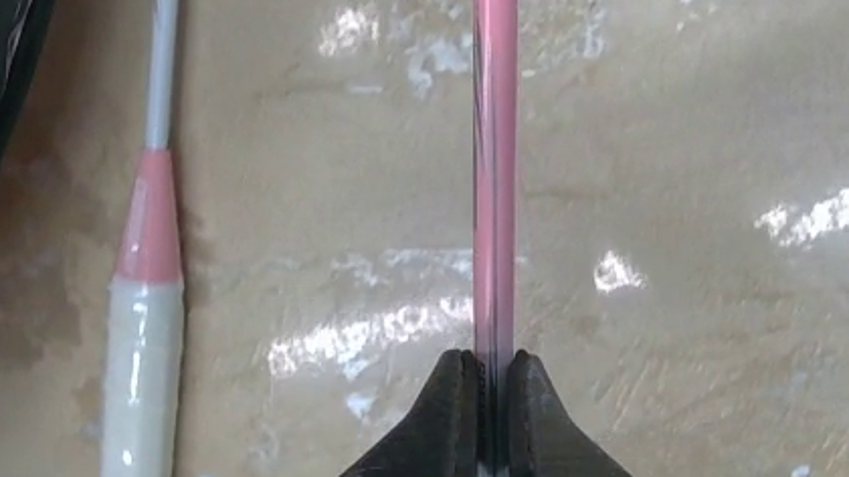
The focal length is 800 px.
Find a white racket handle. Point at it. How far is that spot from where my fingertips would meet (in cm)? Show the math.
Where the fingertips would meet: at (495, 373), depth: about 14.9 cm
White racket handle: at (148, 320), depth: about 27.5 cm
Ahead = object depth - fingertip depth = 27.5 - 14.9 = 12.6 cm
Right of the fingertips: about -12.2 cm
Down from the fingertips: about -0.3 cm
Total distance = sqrt(ahead^2 + right^2 + down^2) = sqrt(12.6^2 + (-12.2)^2 + (-0.3)^2) = 17.5 cm
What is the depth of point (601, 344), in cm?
26.5
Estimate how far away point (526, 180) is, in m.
0.254
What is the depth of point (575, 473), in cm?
8.8
